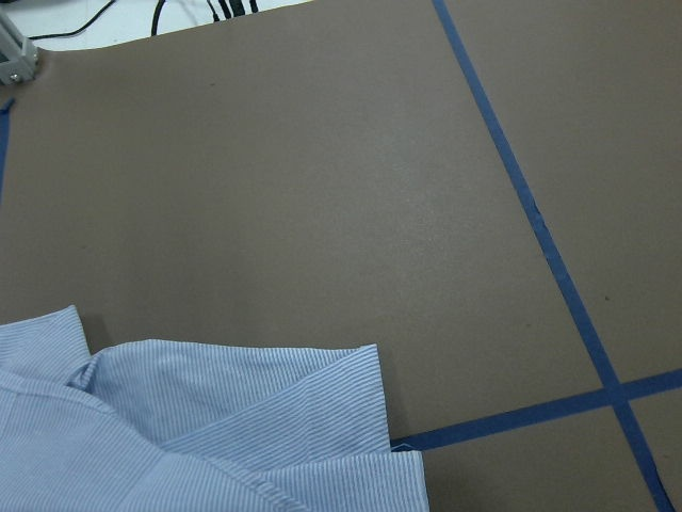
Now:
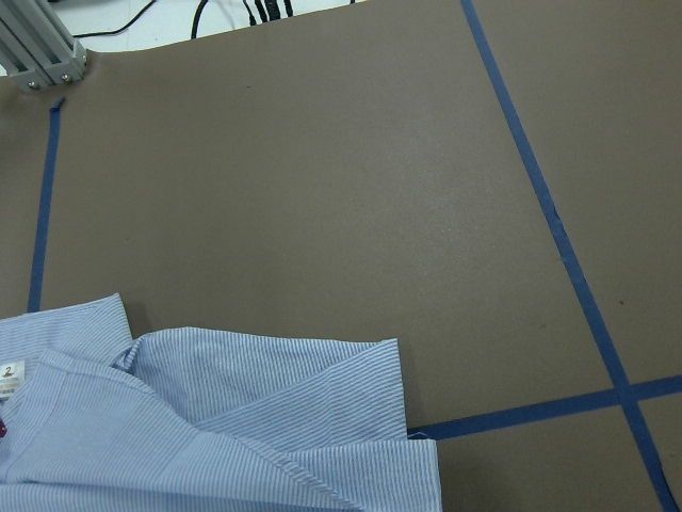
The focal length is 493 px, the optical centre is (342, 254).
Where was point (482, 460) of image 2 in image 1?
[470, 470]
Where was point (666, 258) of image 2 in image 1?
[649, 251]
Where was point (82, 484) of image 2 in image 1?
out of view
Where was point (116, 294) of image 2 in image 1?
[72, 307]
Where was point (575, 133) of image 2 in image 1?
[552, 127]
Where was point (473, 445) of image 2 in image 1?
[460, 454]
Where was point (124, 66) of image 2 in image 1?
[79, 65]
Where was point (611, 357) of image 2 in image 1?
[599, 356]
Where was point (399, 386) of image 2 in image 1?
[380, 395]
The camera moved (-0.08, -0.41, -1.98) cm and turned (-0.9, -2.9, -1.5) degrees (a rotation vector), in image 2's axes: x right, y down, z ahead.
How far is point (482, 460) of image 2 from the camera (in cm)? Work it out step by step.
Match in image 1: (470, 470)
Lens distortion: small
With the camera's turn undone = (470, 470) rotated by (0.9, 2.9, 1.5) degrees = (490, 467)
Parallax in x = 490 - 482 = 8 px, too small to triangulate
Depth by eye ≈ 29.6 cm
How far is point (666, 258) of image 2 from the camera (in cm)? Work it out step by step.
Match in image 1: (649, 251)
Lens distortion: small
With the camera's turn undone = (649, 251) rotated by (0.9, 2.9, 1.5) degrees = (685, 252)
Parallax in x = 685 - 666 = 19 px
Pixels from centre = 685 - 342 = 343 px
Depth = (focal length * move right - pixels from centre * move ahead) / parallax = (493 * (-0.08) - 343 * (-1.98)) / 19 = (-39.44 - (-679.14)) / 19 = 639.7 / 19 = 33.7 cm
